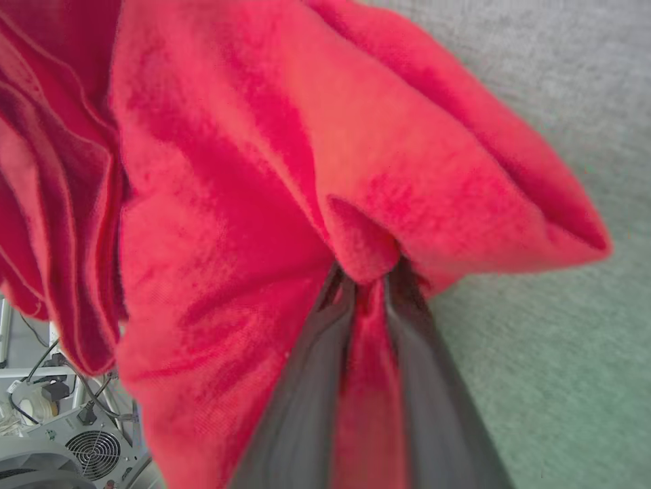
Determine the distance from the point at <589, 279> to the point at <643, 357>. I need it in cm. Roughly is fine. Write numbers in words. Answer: two centimetres
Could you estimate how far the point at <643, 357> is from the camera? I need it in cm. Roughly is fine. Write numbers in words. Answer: seven centimetres
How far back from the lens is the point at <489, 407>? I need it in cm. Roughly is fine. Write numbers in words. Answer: nine centimetres
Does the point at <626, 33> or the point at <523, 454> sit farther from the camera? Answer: the point at <523, 454>
